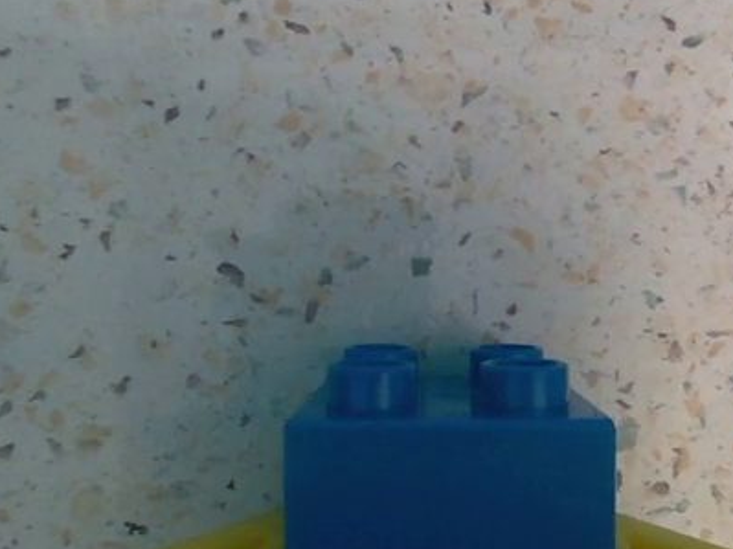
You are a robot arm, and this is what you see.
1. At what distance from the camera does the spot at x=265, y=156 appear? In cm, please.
9.8 centimetres
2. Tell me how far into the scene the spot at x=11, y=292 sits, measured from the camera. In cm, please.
9.7 centimetres
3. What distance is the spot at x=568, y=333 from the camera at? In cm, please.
10.1 centimetres
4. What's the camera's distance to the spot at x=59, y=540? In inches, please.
3.8 inches
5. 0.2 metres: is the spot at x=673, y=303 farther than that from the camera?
No
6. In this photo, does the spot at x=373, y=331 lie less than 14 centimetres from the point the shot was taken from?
Yes
